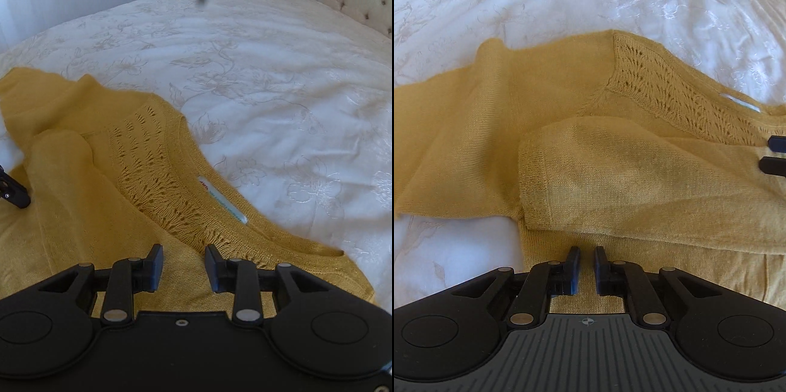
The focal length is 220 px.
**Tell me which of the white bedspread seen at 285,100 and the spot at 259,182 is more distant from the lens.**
white bedspread seen at 285,100

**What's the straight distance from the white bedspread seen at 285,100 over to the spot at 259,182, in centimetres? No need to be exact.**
14

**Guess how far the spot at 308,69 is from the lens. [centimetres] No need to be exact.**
32

